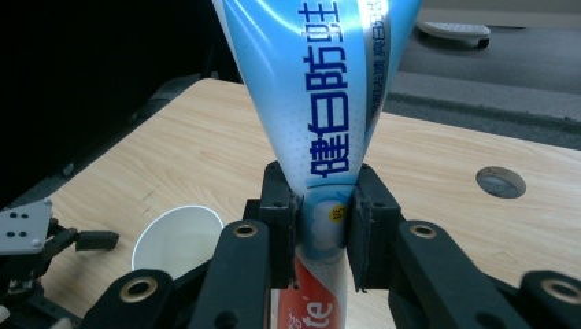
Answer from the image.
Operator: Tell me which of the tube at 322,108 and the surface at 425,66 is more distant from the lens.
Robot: surface at 425,66
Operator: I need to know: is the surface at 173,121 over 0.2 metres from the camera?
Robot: yes
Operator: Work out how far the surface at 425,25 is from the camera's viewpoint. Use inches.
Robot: 67.7
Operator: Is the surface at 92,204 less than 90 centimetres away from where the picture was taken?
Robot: yes
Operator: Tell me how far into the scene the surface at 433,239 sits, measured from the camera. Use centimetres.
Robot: 6.8
